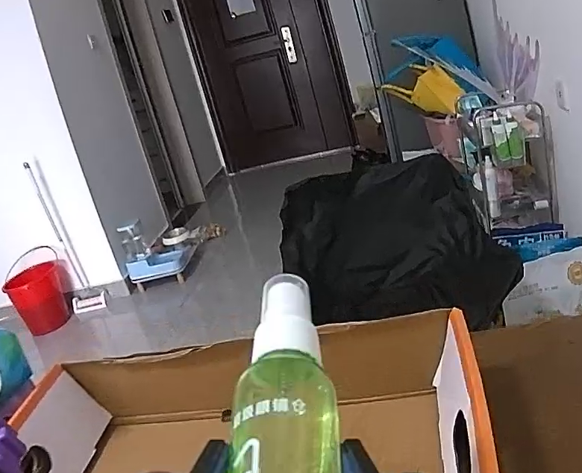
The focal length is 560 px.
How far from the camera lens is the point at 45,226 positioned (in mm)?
2702

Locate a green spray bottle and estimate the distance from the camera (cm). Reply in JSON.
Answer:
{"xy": [286, 448], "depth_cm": 12.1}

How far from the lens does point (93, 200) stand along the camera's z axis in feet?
8.788

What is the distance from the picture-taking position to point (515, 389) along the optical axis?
37.6 cm

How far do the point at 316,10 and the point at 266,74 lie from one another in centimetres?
67.9

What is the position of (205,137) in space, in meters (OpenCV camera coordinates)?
(-0.695, -0.824, 4.506)

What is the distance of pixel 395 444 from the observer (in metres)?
0.355

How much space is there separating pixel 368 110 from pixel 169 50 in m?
1.577

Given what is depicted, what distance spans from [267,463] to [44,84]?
2.730 m

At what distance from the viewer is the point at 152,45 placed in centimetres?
381.5

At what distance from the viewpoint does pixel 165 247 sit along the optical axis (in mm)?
3014

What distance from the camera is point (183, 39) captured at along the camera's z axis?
436.4 centimetres

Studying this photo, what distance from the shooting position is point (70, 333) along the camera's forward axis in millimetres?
2601

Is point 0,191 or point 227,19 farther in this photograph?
point 227,19

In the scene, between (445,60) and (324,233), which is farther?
(445,60)

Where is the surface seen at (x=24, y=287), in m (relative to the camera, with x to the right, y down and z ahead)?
(-1.343, 0.222, 2.568)

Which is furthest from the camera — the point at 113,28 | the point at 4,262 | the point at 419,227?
the point at 113,28

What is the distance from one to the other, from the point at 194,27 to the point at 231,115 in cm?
83.5
